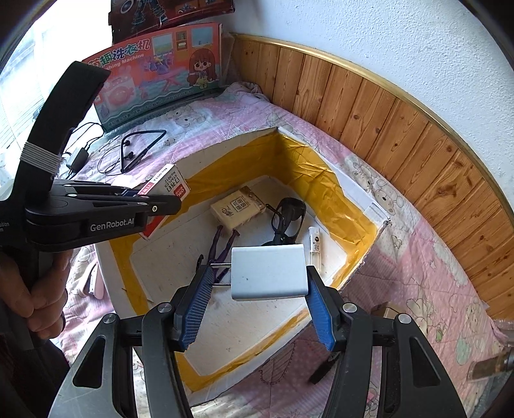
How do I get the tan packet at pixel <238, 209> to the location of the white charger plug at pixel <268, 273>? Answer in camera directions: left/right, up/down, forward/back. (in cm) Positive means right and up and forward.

(3.5, -4.1, -18.7)

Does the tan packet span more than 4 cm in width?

yep

